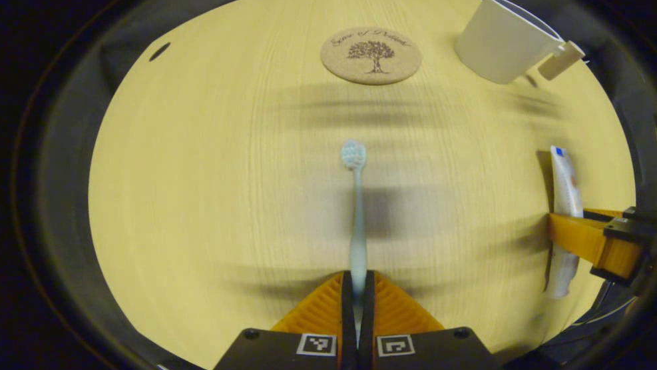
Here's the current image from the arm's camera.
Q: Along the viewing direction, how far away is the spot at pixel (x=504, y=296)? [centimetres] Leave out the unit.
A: 11.9
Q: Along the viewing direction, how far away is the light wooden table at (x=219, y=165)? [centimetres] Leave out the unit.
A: 16.3
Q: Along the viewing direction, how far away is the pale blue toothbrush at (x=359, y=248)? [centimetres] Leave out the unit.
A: 13.2
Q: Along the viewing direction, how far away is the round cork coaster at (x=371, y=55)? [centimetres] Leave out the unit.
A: 16.1
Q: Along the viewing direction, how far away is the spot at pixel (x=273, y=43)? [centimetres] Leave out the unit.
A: 18.0
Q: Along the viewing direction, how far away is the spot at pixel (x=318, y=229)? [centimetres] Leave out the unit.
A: 14.6
